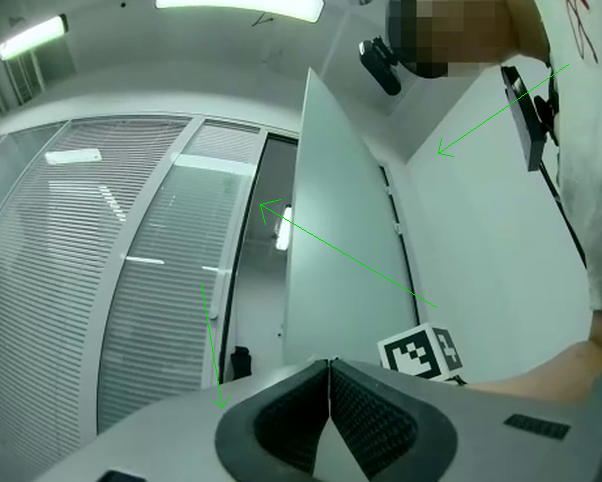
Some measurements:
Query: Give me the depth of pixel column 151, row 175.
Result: From the viewpoint of this photo, pixel column 151, row 175 is 86.5cm away.
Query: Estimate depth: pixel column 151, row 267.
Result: The distance between the camera and pixel column 151, row 267 comes out to 67.1cm.
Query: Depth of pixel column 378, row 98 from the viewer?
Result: In camera coordinates, pixel column 378, row 98 has a depth of 205.1cm.
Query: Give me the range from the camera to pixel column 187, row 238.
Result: From the viewpoint of this photo, pixel column 187, row 238 is 76.0cm away.
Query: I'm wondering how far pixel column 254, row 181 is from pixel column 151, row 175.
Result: The distance separating pixel column 151, row 175 and pixel column 254, row 181 is roughly 51.6cm.
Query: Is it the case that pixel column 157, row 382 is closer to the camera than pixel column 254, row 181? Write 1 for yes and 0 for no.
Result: 1
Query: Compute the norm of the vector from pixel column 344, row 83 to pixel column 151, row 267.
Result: The Euclidean distance from pixel column 344, row 83 to pixel column 151, row 267 measures 252.6cm.
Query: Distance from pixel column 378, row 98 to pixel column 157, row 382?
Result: Measured point to point, pixel column 157, row 382 and pixel column 378, row 98 are 303.3cm apart.
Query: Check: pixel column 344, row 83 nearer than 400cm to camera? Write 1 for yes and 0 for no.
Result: 1
